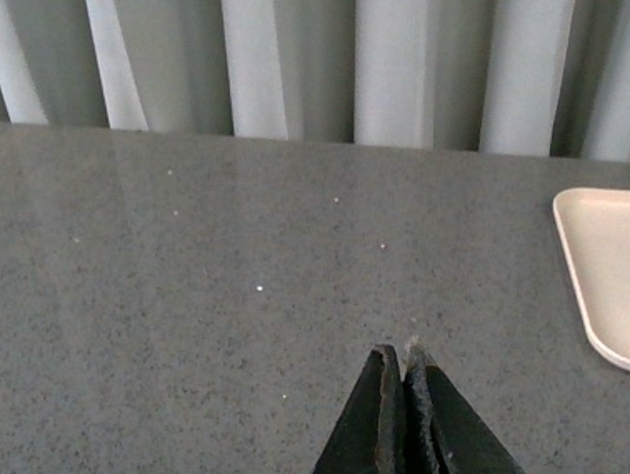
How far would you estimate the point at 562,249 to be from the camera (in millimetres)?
538

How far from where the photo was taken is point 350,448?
7.5cm

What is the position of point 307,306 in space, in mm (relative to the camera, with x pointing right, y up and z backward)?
(-5, -50, -483)

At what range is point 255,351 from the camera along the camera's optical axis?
0.443 meters

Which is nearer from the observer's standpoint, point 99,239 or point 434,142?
point 99,239

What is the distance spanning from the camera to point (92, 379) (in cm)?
42.3

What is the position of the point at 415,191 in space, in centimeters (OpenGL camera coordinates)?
(9.5, 4.3, -62.4)

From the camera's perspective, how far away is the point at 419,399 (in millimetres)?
84

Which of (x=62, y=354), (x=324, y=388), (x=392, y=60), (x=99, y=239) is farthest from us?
(x=392, y=60)

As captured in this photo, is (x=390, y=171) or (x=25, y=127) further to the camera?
(x=25, y=127)

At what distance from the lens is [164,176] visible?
65.5 cm

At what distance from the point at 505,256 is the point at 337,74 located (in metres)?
0.282

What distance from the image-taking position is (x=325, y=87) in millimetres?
707

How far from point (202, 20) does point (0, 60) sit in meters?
0.223

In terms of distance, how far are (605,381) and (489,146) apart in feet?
1.111

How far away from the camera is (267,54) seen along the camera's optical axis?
25.72 inches

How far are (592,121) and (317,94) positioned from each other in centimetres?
28.6

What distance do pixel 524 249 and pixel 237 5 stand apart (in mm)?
348

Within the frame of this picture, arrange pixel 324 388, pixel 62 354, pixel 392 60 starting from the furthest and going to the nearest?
pixel 392 60 > pixel 62 354 > pixel 324 388

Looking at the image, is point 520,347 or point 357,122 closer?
point 520,347

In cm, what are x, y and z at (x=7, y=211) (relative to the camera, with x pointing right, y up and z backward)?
(-27.5, 2.3, -60.2)

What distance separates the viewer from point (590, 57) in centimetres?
64.6

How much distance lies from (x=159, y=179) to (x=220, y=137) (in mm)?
107
